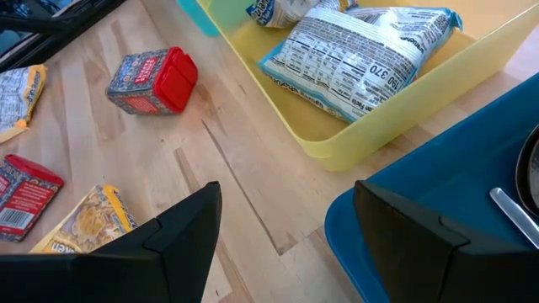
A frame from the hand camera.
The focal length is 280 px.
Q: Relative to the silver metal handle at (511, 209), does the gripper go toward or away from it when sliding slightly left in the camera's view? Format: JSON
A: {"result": "away from"}
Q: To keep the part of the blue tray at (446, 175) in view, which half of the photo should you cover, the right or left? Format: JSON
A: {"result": "left"}
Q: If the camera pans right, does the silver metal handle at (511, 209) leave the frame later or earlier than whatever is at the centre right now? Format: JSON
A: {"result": "later"}
